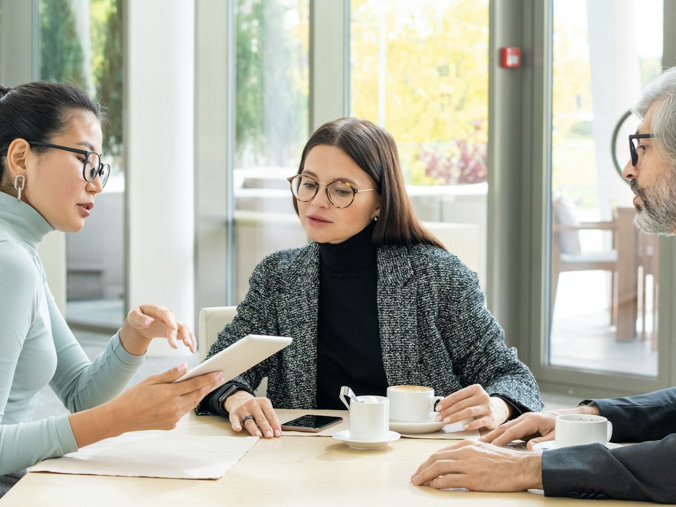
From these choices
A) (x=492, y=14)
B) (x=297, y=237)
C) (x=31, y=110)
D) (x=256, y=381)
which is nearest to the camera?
(x=31, y=110)

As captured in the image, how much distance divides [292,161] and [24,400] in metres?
5.11

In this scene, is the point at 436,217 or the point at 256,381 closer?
the point at 256,381

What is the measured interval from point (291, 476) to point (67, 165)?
27.6 inches

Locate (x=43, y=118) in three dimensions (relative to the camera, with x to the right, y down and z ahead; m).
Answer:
(-0.52, -0.24, 2.02)

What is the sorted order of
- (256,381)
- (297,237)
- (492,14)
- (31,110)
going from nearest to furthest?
1. (31,110)
2. (256,381)
3. (492,14)
4. (297,237)

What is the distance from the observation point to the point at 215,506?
156cm

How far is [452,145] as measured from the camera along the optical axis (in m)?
6.13

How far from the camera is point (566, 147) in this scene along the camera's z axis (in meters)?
5.79

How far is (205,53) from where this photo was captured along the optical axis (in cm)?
699

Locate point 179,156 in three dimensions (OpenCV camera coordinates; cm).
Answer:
(-96, -58, 695)

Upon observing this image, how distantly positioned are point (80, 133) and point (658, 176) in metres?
0.99

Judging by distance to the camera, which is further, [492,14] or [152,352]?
[152,352]

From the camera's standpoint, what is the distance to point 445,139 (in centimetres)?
615

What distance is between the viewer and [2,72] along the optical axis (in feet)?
26.8

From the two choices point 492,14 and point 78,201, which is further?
point 492,14

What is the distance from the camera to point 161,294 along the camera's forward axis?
694 cm

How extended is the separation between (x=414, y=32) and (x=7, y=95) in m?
4.39

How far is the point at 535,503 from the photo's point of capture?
1.59 metres

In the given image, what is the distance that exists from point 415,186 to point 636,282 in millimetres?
1296

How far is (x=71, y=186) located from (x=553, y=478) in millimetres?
973

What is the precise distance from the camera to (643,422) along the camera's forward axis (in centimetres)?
199

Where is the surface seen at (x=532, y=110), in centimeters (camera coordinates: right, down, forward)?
(98, -72, 581)
